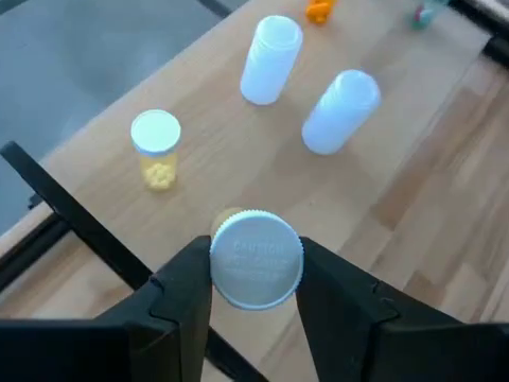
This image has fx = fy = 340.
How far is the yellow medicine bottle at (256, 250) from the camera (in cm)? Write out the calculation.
Actual span ~ 2.7 cm
Edges: (256, 209), (256, 310)
Span in pixels = 310 - 209 = 101 px
Distance from the camera = focal length * actual span / span in pixels = 340 * 2.7 / 101 = 9.1 cm
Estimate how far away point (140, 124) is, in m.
0.186
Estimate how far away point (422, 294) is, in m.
0.391
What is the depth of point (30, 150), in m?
1.251
